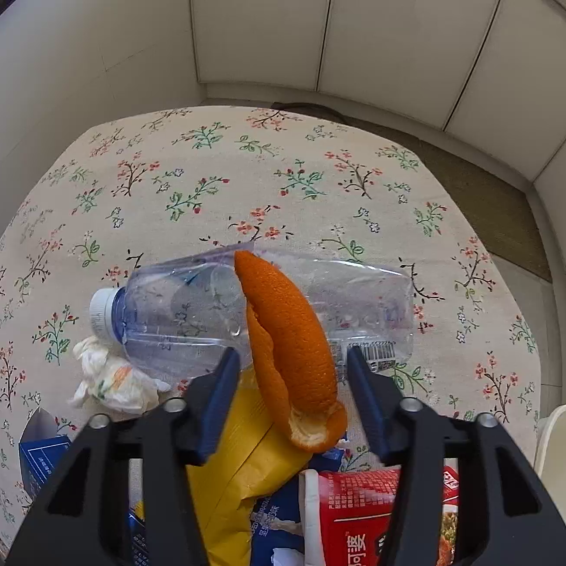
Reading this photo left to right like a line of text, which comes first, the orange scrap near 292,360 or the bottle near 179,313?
the bottle
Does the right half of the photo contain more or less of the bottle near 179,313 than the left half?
less
